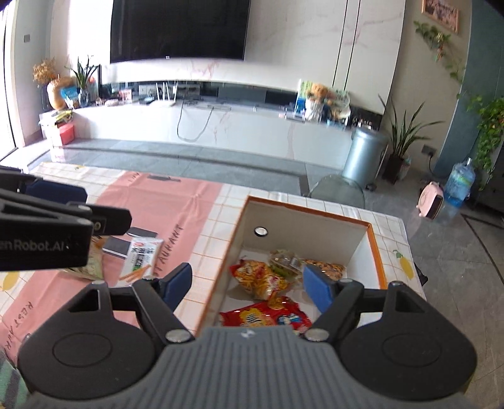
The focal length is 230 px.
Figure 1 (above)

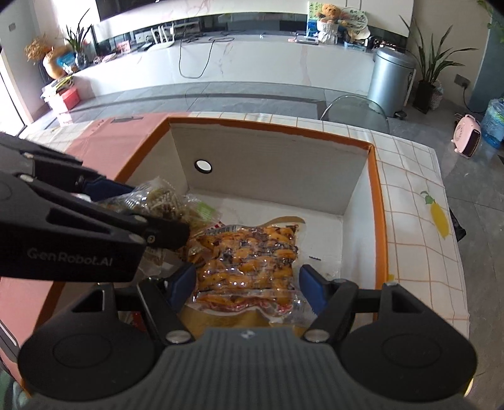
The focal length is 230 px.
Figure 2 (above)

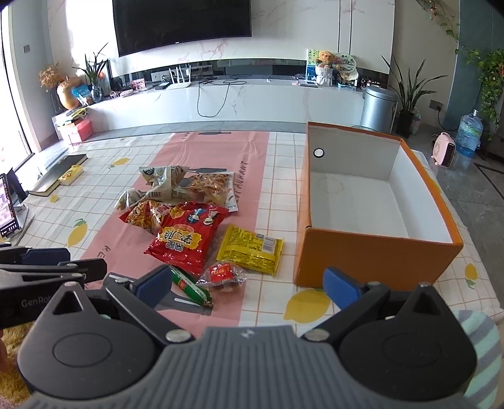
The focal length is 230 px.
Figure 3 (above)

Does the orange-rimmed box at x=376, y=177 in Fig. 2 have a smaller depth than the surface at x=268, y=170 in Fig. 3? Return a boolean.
true
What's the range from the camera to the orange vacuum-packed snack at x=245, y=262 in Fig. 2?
0.137 m
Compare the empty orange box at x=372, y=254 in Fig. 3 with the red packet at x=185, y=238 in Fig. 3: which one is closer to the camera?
the empty orange box
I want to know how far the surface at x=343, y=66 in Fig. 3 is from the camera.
1.500 m
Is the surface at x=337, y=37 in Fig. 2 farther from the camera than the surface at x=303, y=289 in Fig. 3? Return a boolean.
true
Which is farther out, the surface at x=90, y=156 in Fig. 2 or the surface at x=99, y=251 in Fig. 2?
the surface at x=90, y=156 in Fig. 2
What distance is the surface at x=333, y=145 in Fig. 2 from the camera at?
0.198 m
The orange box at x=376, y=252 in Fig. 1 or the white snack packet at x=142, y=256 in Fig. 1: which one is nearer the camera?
the orange box
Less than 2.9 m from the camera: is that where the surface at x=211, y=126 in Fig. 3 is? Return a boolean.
true
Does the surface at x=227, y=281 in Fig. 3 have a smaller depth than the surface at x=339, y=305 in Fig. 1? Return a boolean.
false
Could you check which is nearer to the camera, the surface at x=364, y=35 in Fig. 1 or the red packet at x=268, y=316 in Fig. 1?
the red packet at x=268, y=316 in Fig. 1
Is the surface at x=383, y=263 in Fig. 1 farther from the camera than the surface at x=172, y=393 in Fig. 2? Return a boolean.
true
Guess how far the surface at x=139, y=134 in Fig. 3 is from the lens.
1.721 m
